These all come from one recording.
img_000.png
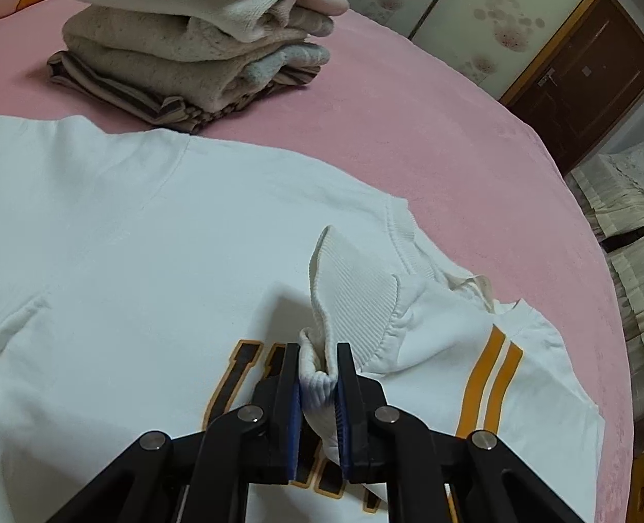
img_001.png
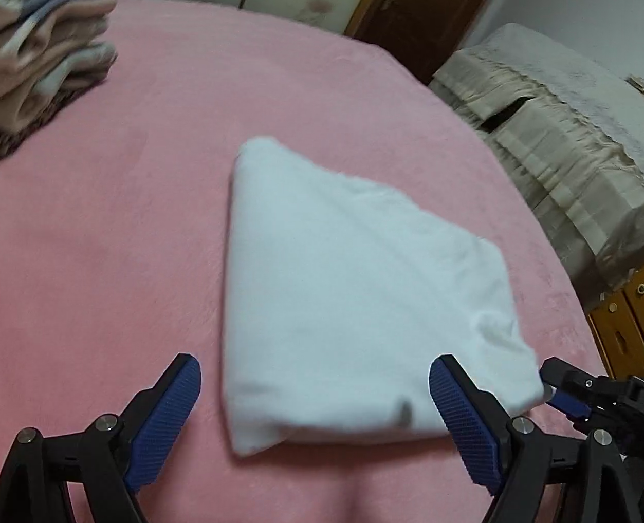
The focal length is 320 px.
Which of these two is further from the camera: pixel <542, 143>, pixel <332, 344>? Pixel <542, 143>.
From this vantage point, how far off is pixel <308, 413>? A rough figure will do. 12 cm.
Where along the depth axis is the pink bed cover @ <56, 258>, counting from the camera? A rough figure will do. 15 cm.
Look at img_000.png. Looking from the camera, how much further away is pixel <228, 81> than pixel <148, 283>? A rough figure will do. 7 cm.
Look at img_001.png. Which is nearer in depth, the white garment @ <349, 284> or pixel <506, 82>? The white garment @ <349, 284>.
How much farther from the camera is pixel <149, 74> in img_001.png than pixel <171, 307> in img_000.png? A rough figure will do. 24 cm.
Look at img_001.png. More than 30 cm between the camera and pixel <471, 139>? Yep.
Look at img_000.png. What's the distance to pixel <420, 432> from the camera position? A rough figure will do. 7 cm.
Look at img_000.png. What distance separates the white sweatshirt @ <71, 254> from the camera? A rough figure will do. 12 cm.
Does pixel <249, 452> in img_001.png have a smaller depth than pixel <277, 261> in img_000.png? Yep.
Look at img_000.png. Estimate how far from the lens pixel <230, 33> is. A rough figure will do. 17 cm.
